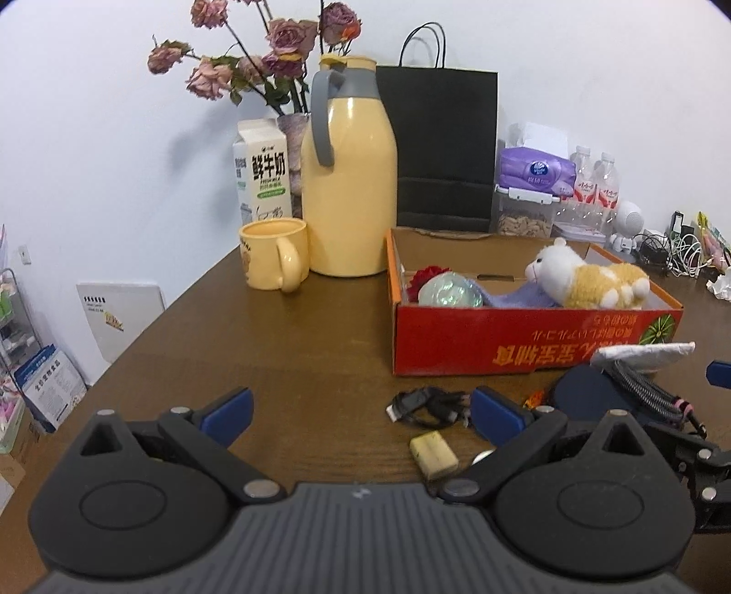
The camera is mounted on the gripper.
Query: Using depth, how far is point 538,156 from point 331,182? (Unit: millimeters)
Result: about 354 mm
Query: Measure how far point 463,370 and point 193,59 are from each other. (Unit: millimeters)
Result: about 829 mm
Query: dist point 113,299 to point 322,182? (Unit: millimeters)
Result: about 881 mm
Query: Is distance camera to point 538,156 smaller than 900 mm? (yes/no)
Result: yes
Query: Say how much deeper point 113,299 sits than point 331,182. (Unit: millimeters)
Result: about 457 mm
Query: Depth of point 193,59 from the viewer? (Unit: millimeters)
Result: about 558 mm
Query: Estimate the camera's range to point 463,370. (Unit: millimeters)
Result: about 283 mm
